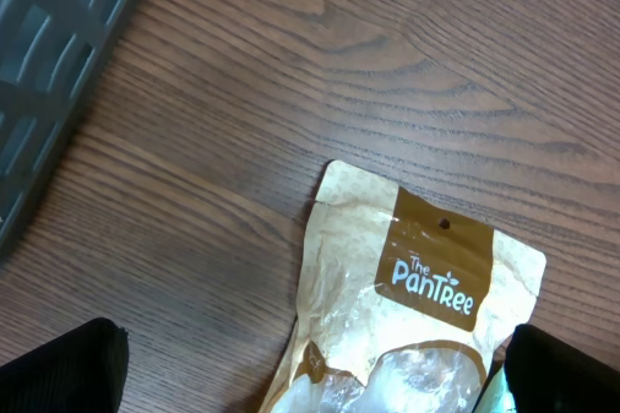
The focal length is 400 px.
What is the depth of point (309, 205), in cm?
23.7
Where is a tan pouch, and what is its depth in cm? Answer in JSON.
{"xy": [420, 282], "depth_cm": 21.6}
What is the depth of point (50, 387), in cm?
7.2
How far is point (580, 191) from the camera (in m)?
0.253
